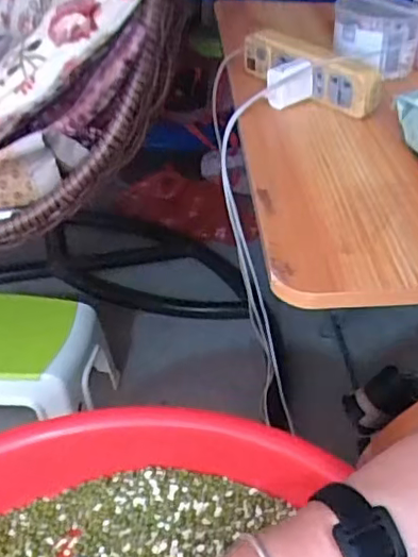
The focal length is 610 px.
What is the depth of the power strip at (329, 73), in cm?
73.9
